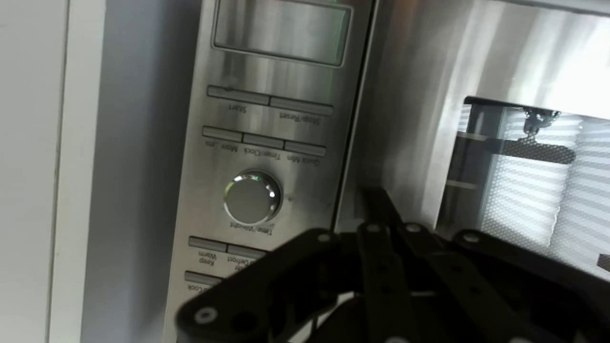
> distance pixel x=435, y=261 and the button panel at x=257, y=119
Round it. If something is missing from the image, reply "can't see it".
5 inches.
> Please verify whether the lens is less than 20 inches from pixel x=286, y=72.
Yep.
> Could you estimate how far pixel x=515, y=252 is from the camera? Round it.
4 inches.
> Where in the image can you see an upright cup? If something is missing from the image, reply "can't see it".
can't see it
